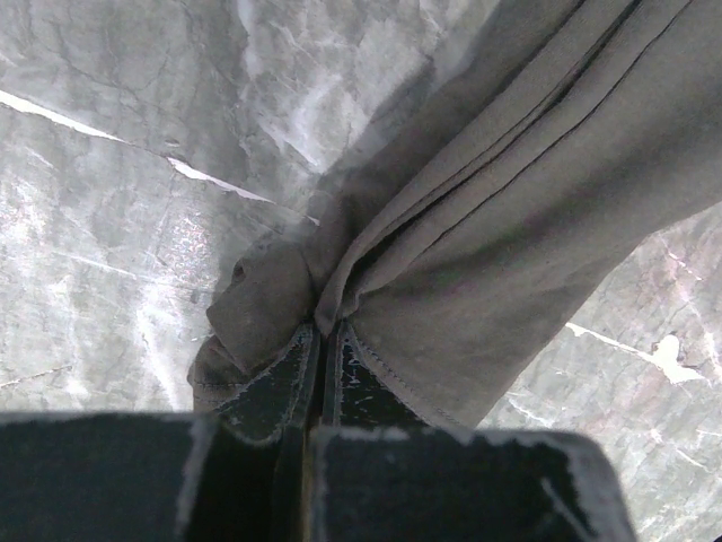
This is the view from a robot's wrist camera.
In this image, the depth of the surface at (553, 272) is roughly 16 cm.
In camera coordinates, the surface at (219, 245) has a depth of 14 cm.
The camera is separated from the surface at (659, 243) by 16 cm.
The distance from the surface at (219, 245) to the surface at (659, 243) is 14 cm.
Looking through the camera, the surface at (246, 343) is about 15 cm away.
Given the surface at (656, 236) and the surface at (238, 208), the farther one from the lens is the surface at (656, 236).
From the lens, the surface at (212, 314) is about 14 cm away.
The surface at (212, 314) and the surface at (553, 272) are 11 cm apart.
